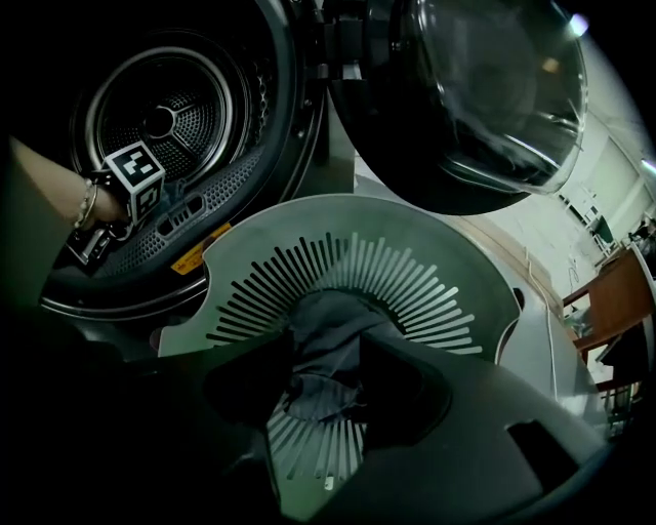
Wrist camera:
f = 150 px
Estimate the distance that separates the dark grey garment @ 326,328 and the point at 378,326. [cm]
about 8.4 cm
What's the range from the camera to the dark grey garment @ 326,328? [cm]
about 23.9 cm
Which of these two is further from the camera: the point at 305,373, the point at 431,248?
the point at 305,373
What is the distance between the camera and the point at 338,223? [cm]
about 20.6 cm
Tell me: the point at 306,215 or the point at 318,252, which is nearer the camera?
the point at 306,215
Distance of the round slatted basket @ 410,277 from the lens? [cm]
about 22.5 cm
